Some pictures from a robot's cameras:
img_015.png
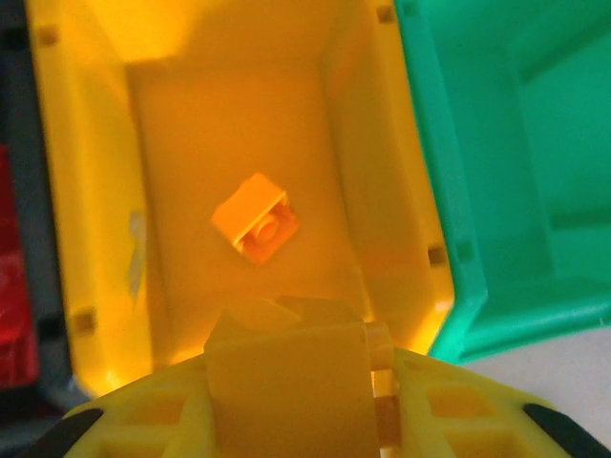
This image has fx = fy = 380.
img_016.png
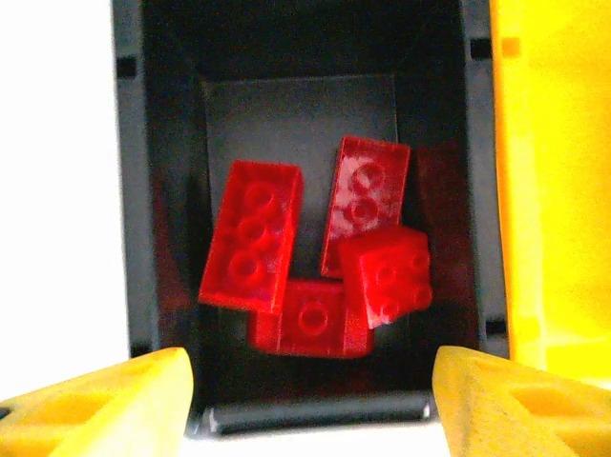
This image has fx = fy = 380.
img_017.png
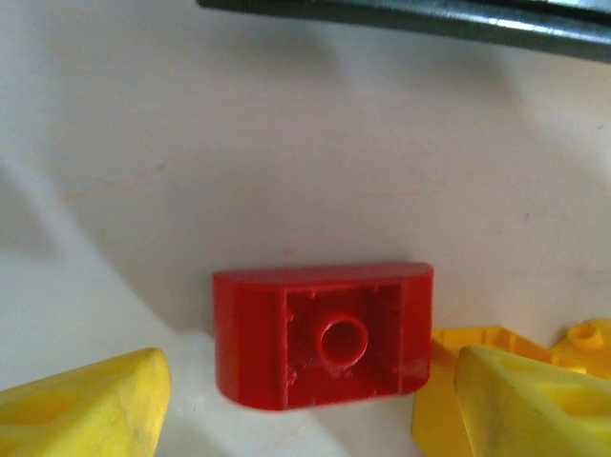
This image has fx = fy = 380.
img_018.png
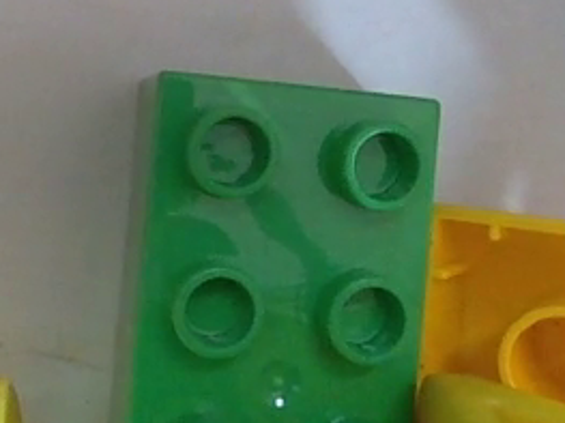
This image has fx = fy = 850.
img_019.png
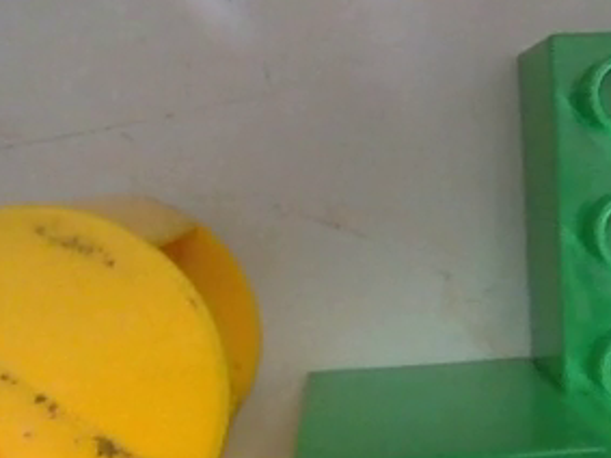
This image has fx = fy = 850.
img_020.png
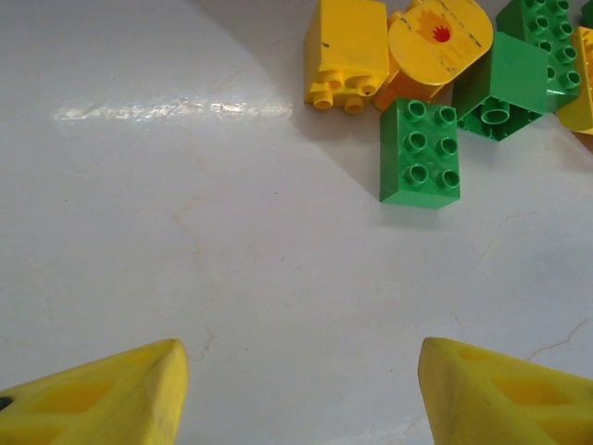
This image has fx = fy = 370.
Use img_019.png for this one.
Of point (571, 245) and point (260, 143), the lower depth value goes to point (571, 245).
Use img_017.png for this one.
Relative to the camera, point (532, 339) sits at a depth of 13.3 centimetres.
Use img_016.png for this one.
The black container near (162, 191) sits 12.5 centimetres from the camera.
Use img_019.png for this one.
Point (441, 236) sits 11.8 centimetres from the camera.
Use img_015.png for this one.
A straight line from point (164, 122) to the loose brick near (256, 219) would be 7.6 centimetres long.
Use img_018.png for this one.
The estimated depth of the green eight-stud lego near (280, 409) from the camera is 9.2 centimetres.
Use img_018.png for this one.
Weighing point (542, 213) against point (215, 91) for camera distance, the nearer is point (215, 91).
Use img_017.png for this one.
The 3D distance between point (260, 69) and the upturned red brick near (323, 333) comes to 7.2 centimetres.
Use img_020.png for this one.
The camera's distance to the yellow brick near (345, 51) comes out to 15.6 centimetres.
